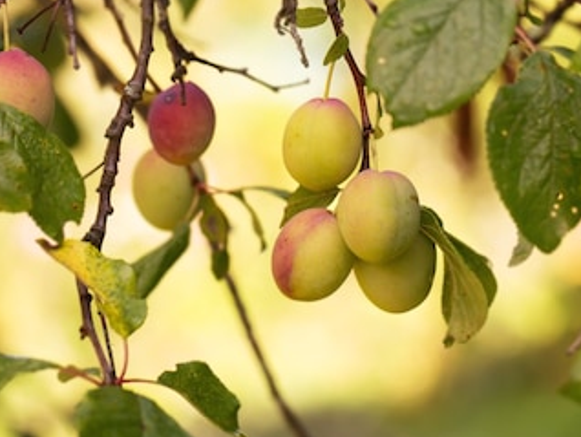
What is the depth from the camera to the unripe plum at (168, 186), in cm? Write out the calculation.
Edges: (154, 150), (154, 228)
True size across the view ≈ 4.4 cm
Size in the image = 228 - 150 = 78 px
Focal length ≈ 1300 px
Depth = focal length × true size / size in the image = 1300 × 4.4 / 78 = 73.3 cm
